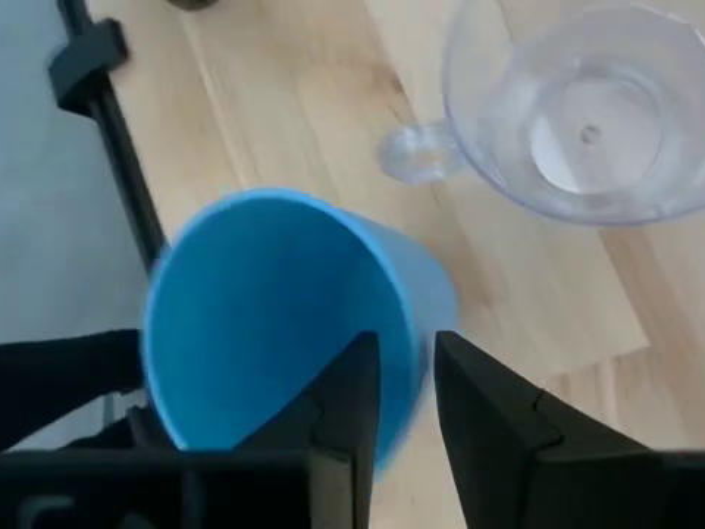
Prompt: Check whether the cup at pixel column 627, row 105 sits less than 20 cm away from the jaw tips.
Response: Yep.

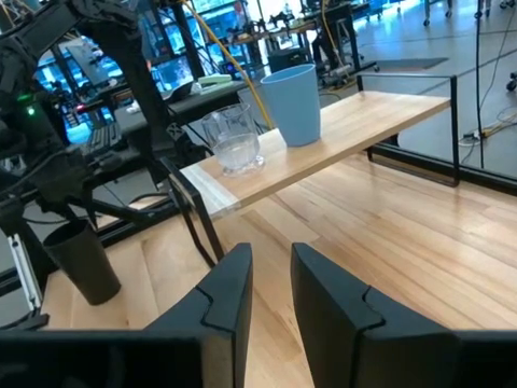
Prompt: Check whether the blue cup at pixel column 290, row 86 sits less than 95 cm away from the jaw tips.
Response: Yep.

